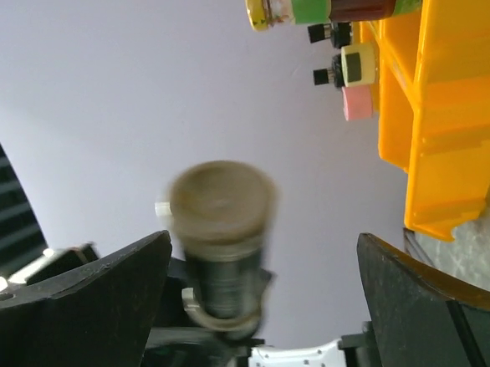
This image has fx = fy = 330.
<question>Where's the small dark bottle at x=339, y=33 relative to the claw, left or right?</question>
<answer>right</answer>
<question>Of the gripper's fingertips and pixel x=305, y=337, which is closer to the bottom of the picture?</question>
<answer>pixel x=305, y=337</answer>
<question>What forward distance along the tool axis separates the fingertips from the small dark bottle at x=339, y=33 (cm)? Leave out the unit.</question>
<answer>39.3</answer>
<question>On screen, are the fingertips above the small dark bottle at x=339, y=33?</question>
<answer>no</answer>
